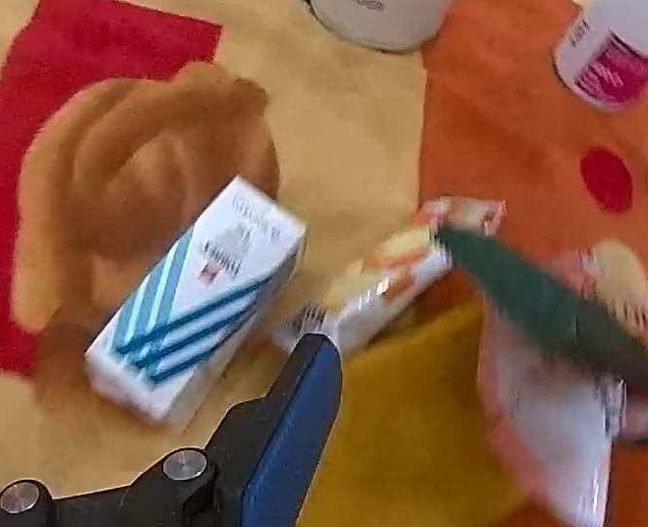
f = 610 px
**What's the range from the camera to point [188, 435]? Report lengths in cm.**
Roughly 18.3 cm

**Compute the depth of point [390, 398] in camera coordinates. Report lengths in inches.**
Roughly 6.6 in

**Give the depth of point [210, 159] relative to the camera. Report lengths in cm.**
Roughly 22.0 cm

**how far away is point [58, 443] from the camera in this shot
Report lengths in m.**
Roughly 0.174 m

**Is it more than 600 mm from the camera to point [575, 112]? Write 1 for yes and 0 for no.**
0

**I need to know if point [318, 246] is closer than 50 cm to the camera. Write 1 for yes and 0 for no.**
1

